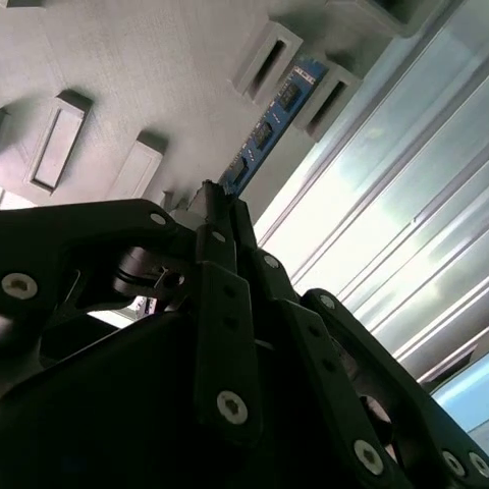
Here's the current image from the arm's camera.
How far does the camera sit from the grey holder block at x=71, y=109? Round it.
0.21 m from the camera.
